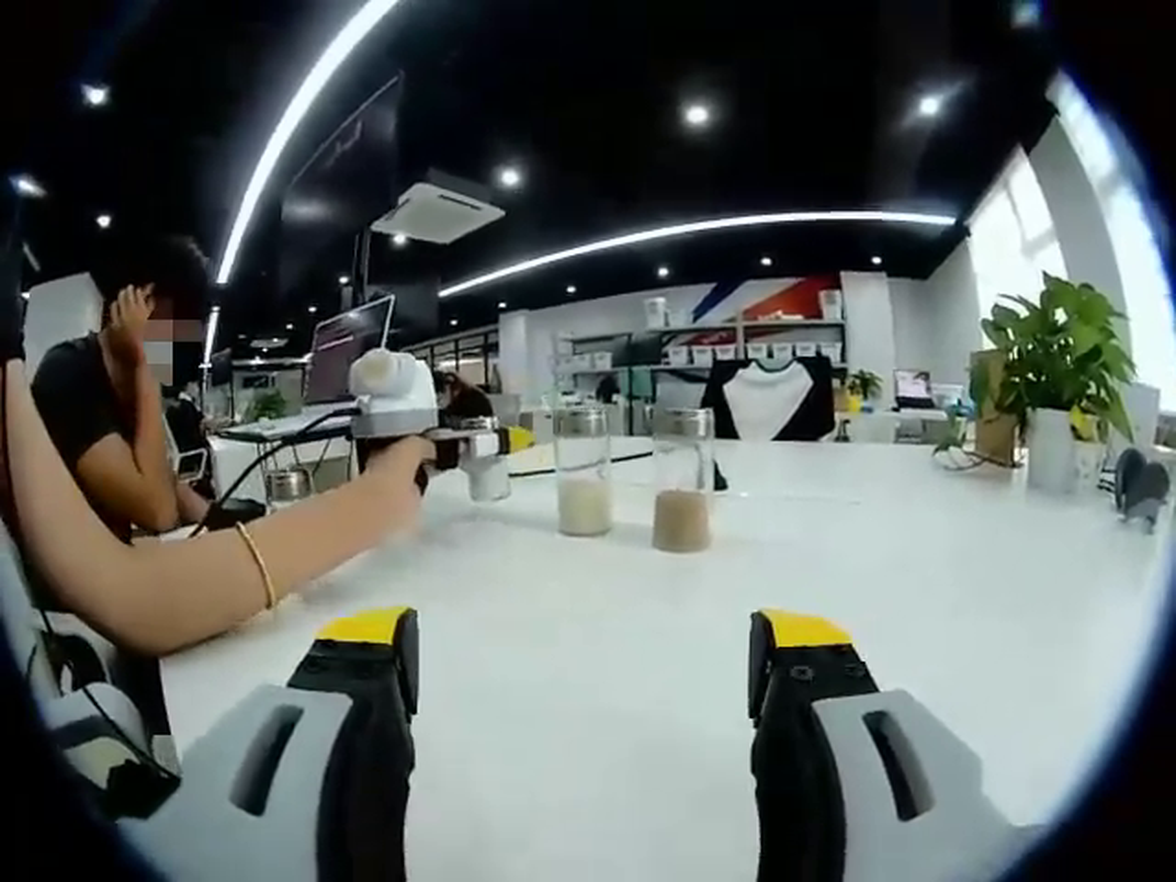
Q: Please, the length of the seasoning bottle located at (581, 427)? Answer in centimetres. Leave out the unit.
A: 12.2
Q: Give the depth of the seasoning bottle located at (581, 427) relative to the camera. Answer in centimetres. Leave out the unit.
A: 35.8
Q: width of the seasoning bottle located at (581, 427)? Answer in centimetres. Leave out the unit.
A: 5.1
